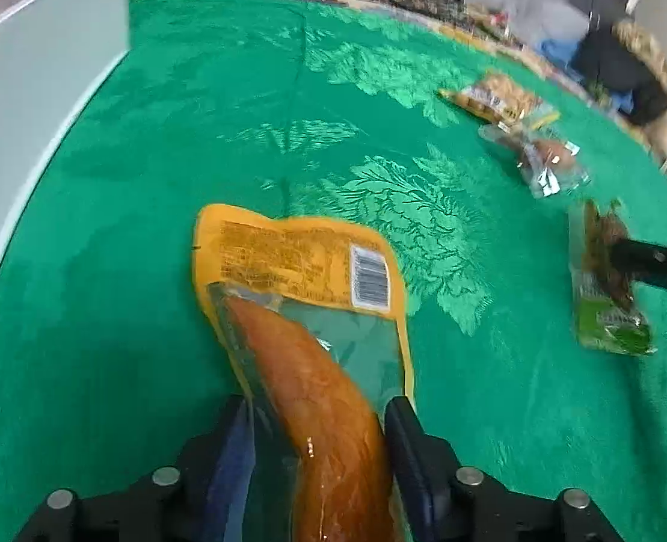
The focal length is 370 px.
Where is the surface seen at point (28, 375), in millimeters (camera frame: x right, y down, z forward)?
(-122, 38, 106)

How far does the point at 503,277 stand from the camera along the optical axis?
0.192 m

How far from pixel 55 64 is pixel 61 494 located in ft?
0.712

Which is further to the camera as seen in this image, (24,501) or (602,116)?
(602,116)

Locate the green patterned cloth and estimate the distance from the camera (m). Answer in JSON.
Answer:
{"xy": [204, 126], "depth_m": 0.205}

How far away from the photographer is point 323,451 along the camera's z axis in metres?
0.089

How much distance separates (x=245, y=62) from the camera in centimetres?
26.4

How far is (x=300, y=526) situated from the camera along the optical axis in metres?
0.078

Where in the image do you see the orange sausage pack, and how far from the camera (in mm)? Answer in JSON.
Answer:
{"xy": [336, 475], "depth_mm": 85}

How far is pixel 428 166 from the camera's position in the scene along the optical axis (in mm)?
231

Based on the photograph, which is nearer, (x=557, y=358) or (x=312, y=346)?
(x=312, y=346)

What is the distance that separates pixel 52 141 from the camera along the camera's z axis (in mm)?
165

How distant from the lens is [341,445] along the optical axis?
0.299 feet

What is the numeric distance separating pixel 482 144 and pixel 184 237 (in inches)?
9.26

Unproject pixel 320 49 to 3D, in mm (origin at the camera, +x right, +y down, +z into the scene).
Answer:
(-9, -211, 306)

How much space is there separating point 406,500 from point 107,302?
13.3cm

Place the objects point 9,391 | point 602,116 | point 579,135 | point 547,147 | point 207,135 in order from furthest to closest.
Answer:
point 602,116 > point 579,135 > point 547,147 > point 207,135 > point 9,391

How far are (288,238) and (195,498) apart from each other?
0.114 meters

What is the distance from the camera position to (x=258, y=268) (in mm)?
148
